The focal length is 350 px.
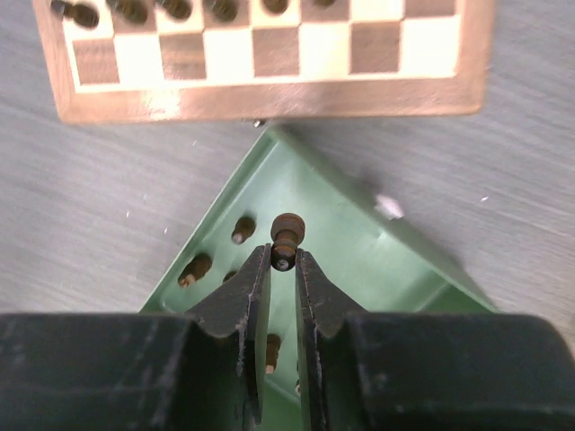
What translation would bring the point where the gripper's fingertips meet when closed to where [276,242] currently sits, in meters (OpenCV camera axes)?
(-0.002, -0.006, -0.003)

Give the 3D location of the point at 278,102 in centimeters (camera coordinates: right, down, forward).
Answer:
(-0.7, -7.3, 22.9)

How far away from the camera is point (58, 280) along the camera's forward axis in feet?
1.048

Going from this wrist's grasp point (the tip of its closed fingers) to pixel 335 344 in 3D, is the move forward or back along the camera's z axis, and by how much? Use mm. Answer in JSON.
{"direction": "back", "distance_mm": 105}

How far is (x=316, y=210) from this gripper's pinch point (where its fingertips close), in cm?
12.6

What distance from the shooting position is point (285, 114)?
0.756 ft

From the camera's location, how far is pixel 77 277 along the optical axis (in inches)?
12.44

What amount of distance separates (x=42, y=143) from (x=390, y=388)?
33.5 centimetres

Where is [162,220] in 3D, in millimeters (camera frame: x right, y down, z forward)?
(-105, 4, 290)

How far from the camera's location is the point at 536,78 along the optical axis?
0.229 m

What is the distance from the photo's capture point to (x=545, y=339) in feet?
0.108

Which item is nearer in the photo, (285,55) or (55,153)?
(285,55)

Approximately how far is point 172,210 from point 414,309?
21.3 centimetres

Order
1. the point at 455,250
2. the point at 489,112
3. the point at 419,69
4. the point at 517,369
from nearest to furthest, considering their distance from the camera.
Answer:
the point at 517,369 < the point at 419,69 < the point at 489,112 < the point at 455,250

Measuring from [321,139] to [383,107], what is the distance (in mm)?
52

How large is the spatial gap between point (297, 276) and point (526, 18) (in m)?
0.232

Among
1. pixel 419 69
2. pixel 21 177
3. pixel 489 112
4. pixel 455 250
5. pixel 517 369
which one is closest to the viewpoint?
pixel 517 369

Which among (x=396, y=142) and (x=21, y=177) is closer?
(x=396, y=142)

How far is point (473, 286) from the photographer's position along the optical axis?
0.236 metres

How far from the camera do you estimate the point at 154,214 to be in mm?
289

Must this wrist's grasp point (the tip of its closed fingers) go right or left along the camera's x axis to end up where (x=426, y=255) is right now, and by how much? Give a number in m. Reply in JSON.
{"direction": "right", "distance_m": 0.090}

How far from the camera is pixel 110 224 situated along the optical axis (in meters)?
0.296

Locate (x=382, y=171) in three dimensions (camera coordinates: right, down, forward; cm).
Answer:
(6.9, -3.2, 25.8)

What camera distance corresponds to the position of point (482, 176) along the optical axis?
0.251 metres

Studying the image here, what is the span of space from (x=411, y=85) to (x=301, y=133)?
0.264 ft

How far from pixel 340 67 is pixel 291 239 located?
12.6 cm

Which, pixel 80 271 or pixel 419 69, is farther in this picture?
pixel 80 271
